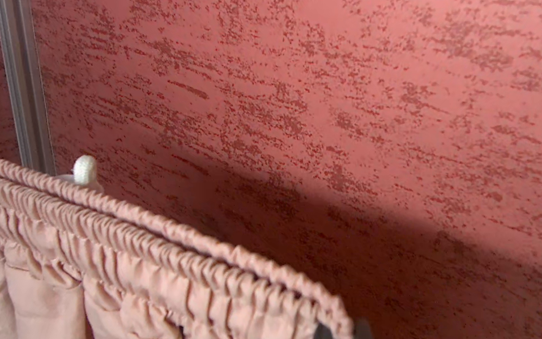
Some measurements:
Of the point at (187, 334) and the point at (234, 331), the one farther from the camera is the point at (187, 334).
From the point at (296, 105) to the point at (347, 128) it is 0.055 metres.
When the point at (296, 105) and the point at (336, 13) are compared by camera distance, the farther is the point at (296, 105).
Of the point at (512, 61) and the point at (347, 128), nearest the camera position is the point at (512, 61).
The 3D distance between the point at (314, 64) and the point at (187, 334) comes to 0.233 metres.
